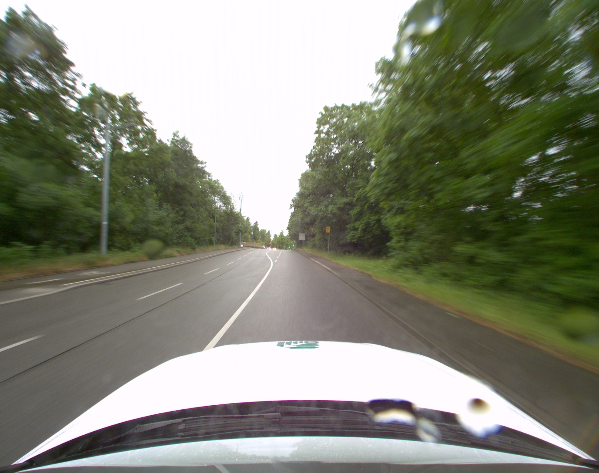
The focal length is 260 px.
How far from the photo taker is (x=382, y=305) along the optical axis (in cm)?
599

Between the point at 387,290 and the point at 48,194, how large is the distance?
15.0 meters

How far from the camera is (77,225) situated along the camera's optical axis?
15694 mm

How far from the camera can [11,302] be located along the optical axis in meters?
6.73

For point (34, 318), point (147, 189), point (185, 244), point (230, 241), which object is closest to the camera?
point (34, 318)

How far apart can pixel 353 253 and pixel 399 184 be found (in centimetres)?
1549

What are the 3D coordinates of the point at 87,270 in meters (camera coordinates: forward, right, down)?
(12.93, -10.81, 1.70)

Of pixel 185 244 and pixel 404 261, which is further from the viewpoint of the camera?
pixel 185 244

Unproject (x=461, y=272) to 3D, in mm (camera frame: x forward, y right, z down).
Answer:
(8040, 4988, 1085)

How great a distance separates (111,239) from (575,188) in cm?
2316

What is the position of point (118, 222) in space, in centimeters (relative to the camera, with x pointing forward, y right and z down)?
(1805, -1281, -95)

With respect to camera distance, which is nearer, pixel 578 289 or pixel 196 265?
pixel 578 289

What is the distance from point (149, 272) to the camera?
543 inches

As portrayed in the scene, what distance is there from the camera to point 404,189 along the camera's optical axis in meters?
9.71

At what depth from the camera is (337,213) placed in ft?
81.7

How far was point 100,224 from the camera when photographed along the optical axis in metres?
17.4

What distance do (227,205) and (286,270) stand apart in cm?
4966

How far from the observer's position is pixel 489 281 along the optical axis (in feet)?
24.1

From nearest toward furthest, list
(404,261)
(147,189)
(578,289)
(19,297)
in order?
(578,289) < (19,297) < (404,261) < (147,189)

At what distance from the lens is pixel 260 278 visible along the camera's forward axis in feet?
36.6

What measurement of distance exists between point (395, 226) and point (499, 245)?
5271 millimetres

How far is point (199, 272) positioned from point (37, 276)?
637 cm
